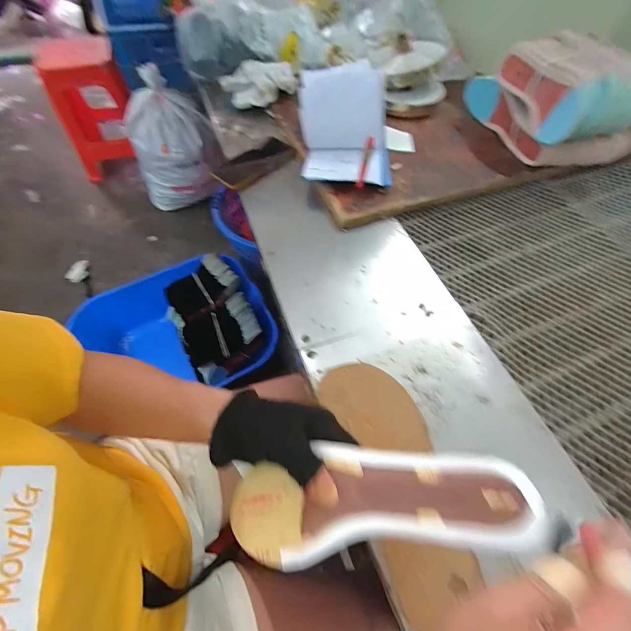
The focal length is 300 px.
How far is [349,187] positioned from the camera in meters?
0.51

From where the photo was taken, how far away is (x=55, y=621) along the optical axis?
0.578 ft

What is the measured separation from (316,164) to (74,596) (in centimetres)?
59.1

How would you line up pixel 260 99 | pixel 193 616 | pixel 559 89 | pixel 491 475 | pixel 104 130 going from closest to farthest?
pixel 491 475
pixel 193 616
pixel 559 89
pixel 260 99
pixel 104 130

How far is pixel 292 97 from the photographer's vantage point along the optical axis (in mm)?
663

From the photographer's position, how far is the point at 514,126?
58.2 cm

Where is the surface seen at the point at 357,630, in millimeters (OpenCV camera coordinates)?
(54, 403, 384)

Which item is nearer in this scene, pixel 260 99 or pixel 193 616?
pixel 193 616

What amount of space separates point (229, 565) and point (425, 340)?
40.4 centimetres

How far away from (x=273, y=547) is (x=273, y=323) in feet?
2.51

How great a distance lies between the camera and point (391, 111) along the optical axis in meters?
0.63

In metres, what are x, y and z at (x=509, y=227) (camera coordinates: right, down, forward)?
(0.351, -0.158, 0.543)

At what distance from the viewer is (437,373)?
37.2cm

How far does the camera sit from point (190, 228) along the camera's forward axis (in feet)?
5.12

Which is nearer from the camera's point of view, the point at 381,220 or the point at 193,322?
the point at 381,220

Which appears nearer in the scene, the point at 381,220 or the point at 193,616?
the point at 193,616

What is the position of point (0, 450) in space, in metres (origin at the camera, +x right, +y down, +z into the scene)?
(-0.190, 0.082, 0.181)

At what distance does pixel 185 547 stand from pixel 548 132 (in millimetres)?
794

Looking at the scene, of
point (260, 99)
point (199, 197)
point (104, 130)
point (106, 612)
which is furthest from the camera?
point (104, 130)

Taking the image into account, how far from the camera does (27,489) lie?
0.18 m

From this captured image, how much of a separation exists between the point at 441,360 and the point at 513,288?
20.9cm

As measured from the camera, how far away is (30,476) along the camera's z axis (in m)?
0.19

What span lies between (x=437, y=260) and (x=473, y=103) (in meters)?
0.39
